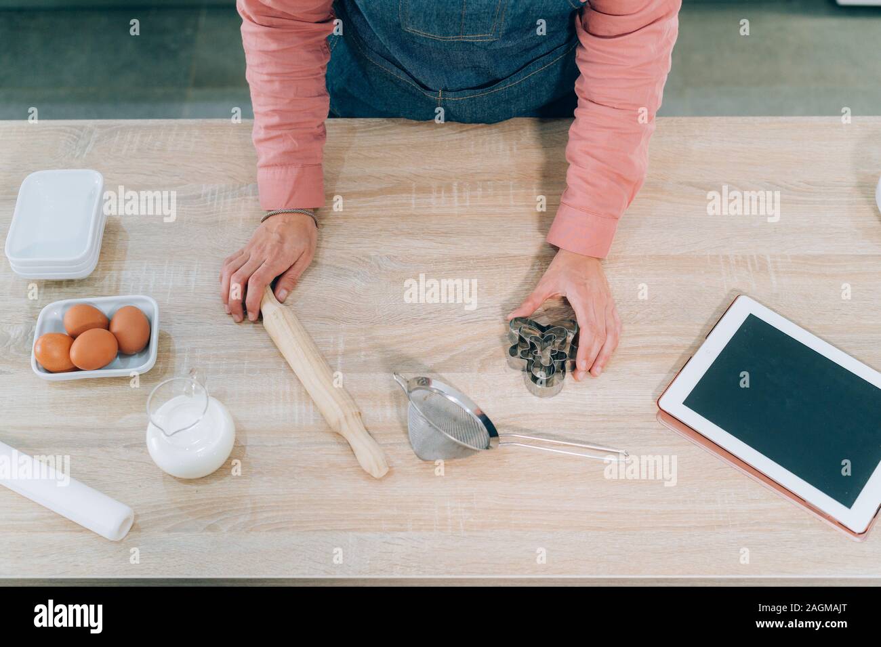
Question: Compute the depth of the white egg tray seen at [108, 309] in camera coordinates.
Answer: About 1.36 metres from the camera.

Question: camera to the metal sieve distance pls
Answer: The camera is 1.28 metres from the metal sieve.

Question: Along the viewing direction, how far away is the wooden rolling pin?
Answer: 1.32 metres from the camera.

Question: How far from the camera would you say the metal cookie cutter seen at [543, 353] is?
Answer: 1.32 metres from the camera.

